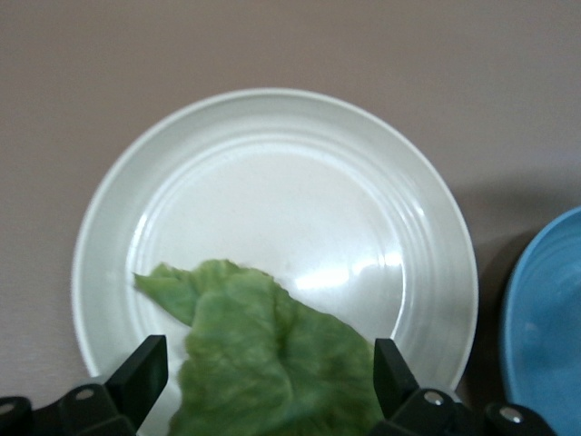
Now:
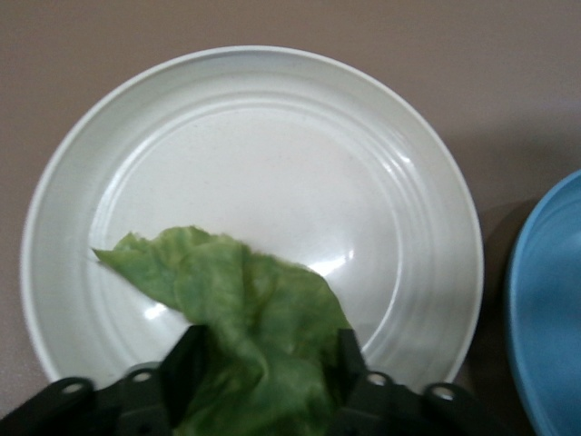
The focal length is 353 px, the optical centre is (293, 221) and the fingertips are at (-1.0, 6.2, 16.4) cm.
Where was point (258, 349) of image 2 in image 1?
[286, 370]
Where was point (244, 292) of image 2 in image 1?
[274, 320]
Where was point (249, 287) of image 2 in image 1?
[275, 314]
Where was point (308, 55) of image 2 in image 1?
[330, 101]
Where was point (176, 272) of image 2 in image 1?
[211, 299]
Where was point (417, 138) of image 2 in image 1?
[425, 181]
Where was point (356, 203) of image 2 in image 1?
[366, 236]
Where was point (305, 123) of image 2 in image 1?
[324, 161]
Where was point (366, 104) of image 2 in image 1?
[380, 147]
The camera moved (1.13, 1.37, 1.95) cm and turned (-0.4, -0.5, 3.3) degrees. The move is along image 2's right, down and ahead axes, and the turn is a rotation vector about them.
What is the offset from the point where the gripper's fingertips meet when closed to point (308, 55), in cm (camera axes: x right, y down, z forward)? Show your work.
Same point in image 1: (330, 101)
Lens distortion: small
With the camera's turn undone = (330, 101) rotated by (0.4, 0.5, -3.3) degrees = (326, 96)
Parallax in y = 96 - 55 = 41 px
Pixels from centre = 96 - 221 = -125 px
Depth = (focal length × move down - pixels from centre × move ahead) / parallax = (353 × 1.37 - (-125) × 1.95) / 41 = (483.61 - (-243.75)) / 41 = 727.36 / 41 = 17.7 cm
Right of the camera = (x - centre x) × depth / focal length = (308 - 293) × 17.7 / 353 = 0.8 cm
Down from the camera = (y - centre y) × depth / focal length = (55 - 221) × 17.7 / 353 = -8.3 cm
From the fingertips = (right, down, depth) - fingertips = (0.8, -8.3, 17.7) - (-1.0, 6.2, 16.4) = (1.8, -14.5, 1.3) cm
Would closing now pinch that exact spot? no
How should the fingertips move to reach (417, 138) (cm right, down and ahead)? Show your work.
Same point in image 1: (425, 181)
Lens distortion: small
With the camera's turn undone = (425, 181) rotated by (0.4, 0.5, -3.3) degrees = (426, 171)
Parallax in y = 171 - 138 = 33 px
Pixels from centre = 171 - 221 = -50 px
Depth = (focal length × move down - pixels from centre × move ahead) / parallax = (353 × 1.37 - (-50) × 1.95) / 33 = (483.61 - (-97.5)) / 33 = 581.11 / 33 = 17.6 cm
Right of the camera = (x - centre x) × depth / focal length = (417 - 293) × 17.6 / 353 = 6.2 cm
Down from the camera = (y - centre y) × depth / focal length = (138 - 221) × 17.6 / 353 = -4.1 cm
From the fingertips = (right, down, depth) - fingertips = (6.2, -4.1, 17.6) - (-1.0, 6.2, 16.4) = (7.2, -10.3, 1.2) cm
Would closing now pinch that exact spot? no
